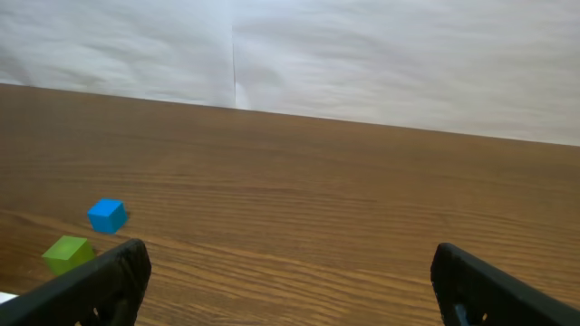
| the green cube at (x=69, y=253) L-R distance from jaws | left 20.4 centimetres |
| the blue cube at (x=107, y=214) distance along gripper axis | 18.2 centimetres |
| the green cube at (x=69, y=253) forward offset from the fingertips along the approach axis | 12.4 centimetres |
